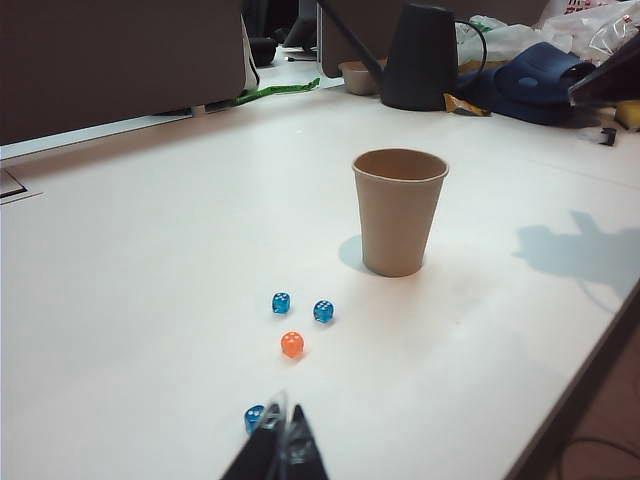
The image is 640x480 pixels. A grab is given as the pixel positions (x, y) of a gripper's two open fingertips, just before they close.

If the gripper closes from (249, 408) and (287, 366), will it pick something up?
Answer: No

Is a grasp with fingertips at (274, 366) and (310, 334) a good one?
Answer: Yes

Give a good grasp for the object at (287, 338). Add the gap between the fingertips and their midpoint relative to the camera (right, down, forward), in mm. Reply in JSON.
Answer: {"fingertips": [[265, 351], [319, 347]], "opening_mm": 37, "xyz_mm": [-25, 74, 311]}

